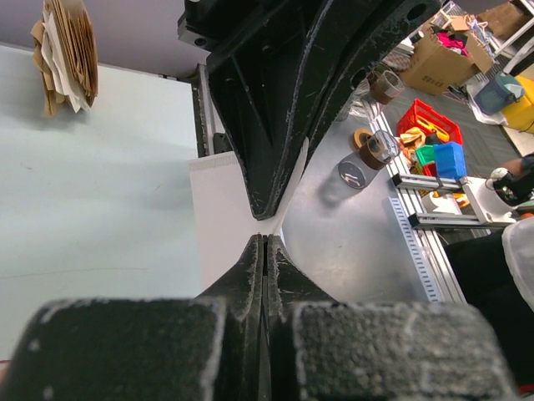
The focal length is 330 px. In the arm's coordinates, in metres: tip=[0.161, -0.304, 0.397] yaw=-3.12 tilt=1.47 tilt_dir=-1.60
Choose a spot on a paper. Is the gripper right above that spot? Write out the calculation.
Paper: pixel (227, 225)
Spot straight below the gripper: (157, 358)
Error right in the image ≈ -0.007 m (as if seen from straight overhead; perspective puts the point's pixel right of the landing spot)
Error up in the image ≈ 0.027 m
Image right, in the arm's axes = (cos(yaw), sin(yaw)) = (cos(-3.12), sin(-3.12)) = (-1.000, -0.022)
Image up, in the arm's axes = (-sin(yaw), cos(yaw)) = (0.022, -1.000)
Move = error right * image right + error up * image up = -0.007 * (-1.000, -0.022) + 0.027 * (0.022, -1.000) = (0.008, -0.027) m
Goal = tip + move = (0.161, -0.304) + (0.008, -0.027) = (0.169, -0.331) m
Length of the move = sqrt(0.008^2 + (-0.027)^2) = 0.028 m
Lined up (within 0.02 m)? 0.028 >= 0.02, so no
